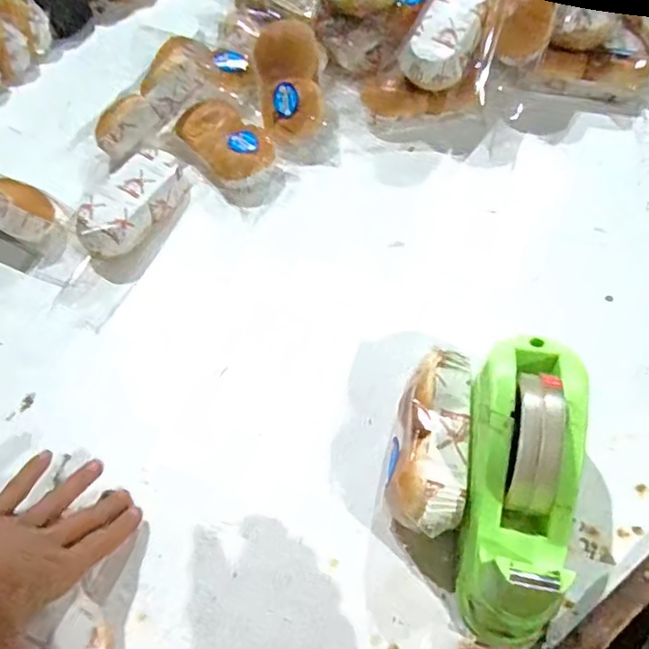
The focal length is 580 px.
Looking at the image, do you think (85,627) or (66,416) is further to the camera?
(66,416)

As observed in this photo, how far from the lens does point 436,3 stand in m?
0.671

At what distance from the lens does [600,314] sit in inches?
22.31

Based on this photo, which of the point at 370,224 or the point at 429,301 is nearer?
the point at 429,301

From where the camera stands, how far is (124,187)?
0.618 meters

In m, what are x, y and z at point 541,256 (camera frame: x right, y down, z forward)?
(0.227, -0.071, 0.609)

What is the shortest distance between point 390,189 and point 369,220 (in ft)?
0.182

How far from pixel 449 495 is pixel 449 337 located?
0.180m

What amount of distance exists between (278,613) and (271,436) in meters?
0.141

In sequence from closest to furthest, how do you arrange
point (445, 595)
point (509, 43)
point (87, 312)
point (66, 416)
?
point (445, 595) < point (66, 416) < point (87, 312) < point (509, 43)

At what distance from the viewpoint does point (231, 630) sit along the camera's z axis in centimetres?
43.5

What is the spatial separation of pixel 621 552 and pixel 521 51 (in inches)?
21.41

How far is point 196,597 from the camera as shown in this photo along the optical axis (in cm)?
44.7

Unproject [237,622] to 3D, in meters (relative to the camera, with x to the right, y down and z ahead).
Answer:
(-0.066, 0.225, 0.437)

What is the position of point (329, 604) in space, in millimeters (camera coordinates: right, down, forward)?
(4, 212, 440)

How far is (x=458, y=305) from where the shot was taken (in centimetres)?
57.6

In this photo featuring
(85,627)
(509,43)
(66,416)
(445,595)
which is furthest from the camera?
(509,43)

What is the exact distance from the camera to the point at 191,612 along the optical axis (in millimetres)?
442

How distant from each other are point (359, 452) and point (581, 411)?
0.185 metres

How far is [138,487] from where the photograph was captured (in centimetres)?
49.5

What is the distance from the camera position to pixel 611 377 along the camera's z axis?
0.536 m

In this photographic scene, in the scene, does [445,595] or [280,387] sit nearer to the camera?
[445,595]
